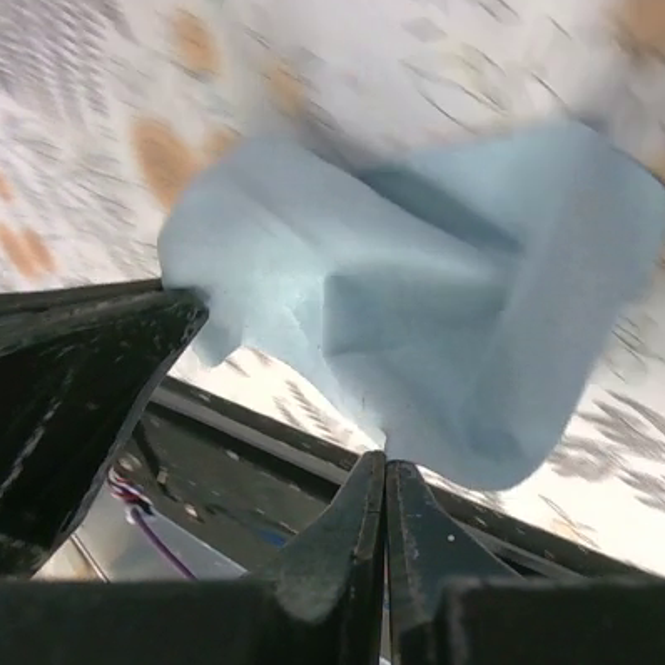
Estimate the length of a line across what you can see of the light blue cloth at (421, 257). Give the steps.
Physical size ≈ 10.5 cm
Edges: (226, 157), (600, 349)
Size in pixels = √((600 − 226)² + (349 − 157)²) = 420 px
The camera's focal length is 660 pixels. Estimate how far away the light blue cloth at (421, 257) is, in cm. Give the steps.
Distance = focal length × physical size ÷ size in pixels = 660 × 10.5 ÷ 420 = 16.5 cm
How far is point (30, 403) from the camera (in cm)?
16.3
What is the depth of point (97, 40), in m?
0.224
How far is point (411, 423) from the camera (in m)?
0.151
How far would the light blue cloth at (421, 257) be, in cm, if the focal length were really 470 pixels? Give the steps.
Distance = focal length × physical size ÷ size in pixels = 470 × 10.5 ÷ 420 = 11.8 cm
